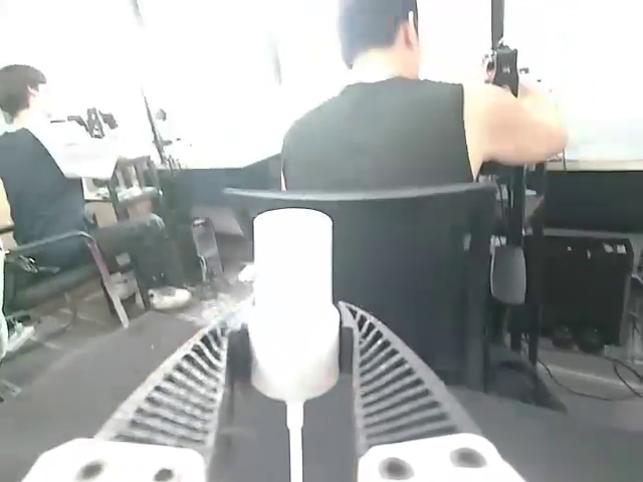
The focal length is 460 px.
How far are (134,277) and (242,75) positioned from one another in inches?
51.05

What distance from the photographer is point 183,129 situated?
2878 mm

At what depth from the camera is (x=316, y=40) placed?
7.770ft

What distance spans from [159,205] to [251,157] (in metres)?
0.500

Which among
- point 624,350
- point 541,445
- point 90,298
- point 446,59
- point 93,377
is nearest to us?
point 541,445

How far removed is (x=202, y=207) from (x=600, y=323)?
76.57 inches

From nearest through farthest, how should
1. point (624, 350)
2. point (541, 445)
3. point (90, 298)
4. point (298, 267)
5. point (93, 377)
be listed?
1. point (298, 267)
2. point (541, 445)
3. point (93, 377)
4. point (624, 350)
5. point (90, 298)

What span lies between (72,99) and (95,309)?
54.99 inches

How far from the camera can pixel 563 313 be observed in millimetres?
1553

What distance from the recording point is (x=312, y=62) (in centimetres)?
242.3

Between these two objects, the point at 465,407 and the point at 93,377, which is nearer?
the point at 465,407

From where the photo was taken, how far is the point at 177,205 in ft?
7.760

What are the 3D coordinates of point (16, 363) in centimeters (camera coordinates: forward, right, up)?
(197.0, -129.2, -54.8)

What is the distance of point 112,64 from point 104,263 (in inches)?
62.84

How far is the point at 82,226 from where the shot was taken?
6.304 feet

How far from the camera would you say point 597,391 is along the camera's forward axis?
4.345 feet

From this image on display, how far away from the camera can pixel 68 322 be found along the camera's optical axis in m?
2.220

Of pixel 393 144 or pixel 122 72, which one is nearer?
pixel 393 144

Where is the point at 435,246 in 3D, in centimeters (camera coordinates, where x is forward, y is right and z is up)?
(67.2, 17.7, -1.5)

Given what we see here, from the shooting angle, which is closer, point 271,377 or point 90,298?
point 271,377

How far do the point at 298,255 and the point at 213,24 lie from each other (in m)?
2.859

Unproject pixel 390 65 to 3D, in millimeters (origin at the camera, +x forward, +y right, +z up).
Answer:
(823, 135, 308)

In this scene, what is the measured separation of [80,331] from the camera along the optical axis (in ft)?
7.040
